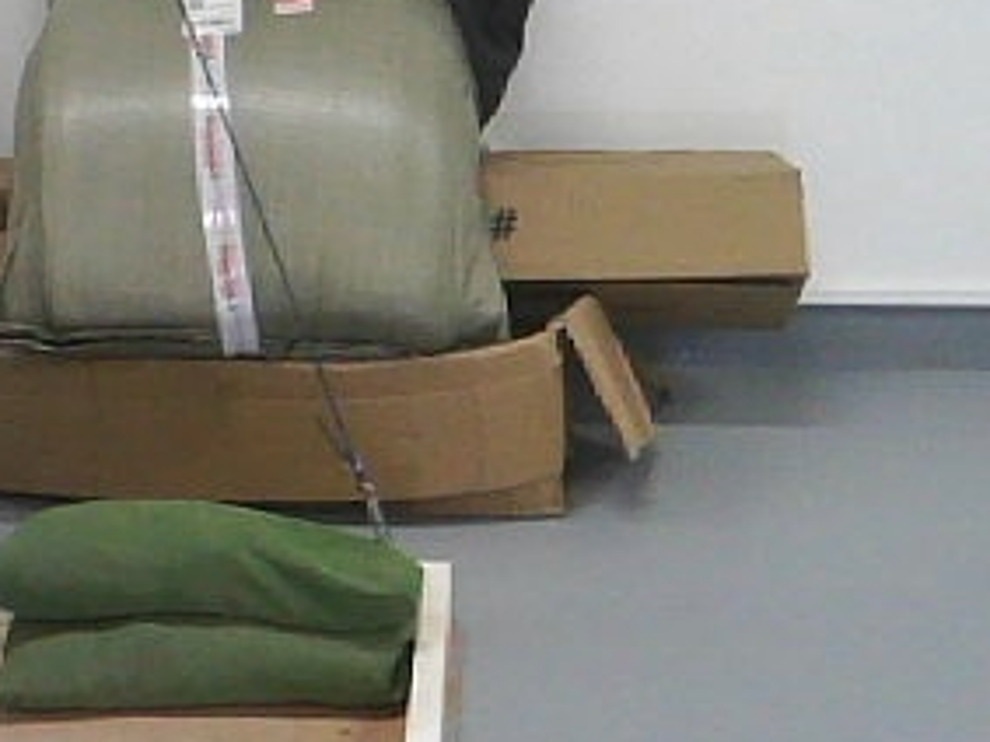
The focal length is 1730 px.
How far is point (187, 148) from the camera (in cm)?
204.1
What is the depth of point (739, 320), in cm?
240.5
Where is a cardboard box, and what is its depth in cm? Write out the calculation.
Pixel: (680, 239)
Opposite edges: (647, 152), (647, 320)
Apparent size = 320 − 152 = 168 px
True size ≈ 23.7 cm
Distance = focal length × true size / apparent size = 1730 × 23.7 / 168 = 244.1 cm
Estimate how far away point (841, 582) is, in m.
2.063
